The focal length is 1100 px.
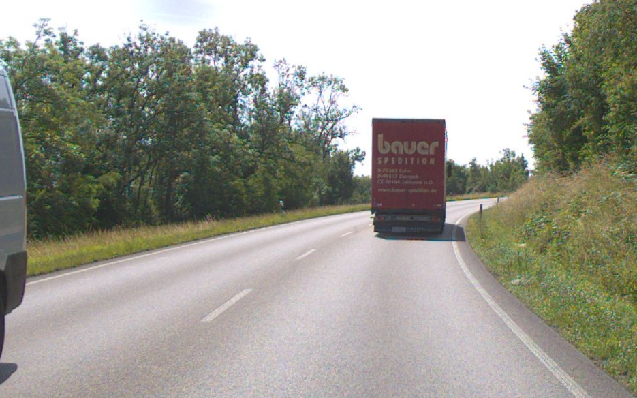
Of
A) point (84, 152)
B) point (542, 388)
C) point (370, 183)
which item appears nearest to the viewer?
point (542, 388)

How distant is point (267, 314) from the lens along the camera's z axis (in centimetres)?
1400

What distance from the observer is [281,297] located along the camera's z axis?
1594cm

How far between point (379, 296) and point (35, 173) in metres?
7.02

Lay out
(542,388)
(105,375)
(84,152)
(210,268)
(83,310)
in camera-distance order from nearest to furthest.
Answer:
(542,388) < (105,375) < (83,310) < (210,268) < (84,152)

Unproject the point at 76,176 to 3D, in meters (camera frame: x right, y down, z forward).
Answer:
(-15.81, -1.43, 73.14)

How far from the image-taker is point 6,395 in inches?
334

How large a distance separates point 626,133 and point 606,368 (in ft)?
75.2

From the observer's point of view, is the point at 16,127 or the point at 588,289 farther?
the point at 588,289

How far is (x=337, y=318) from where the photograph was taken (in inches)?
534

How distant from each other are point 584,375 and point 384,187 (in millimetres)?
28162

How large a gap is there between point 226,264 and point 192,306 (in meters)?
8.23

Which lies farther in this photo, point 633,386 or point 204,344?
point 204,344

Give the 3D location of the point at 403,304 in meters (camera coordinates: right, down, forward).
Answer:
(1.19, 1.40, 15.27)

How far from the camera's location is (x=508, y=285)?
60.3 feet

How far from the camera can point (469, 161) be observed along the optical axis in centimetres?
3725

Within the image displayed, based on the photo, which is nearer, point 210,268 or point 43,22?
point 210,268

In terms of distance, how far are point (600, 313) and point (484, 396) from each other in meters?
5.82

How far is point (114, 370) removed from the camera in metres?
9.57

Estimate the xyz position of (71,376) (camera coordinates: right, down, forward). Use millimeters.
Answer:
(-2061, 1413, 9346)

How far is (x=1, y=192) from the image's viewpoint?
370 inches

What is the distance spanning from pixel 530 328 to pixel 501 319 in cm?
87

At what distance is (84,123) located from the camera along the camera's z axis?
6794cm
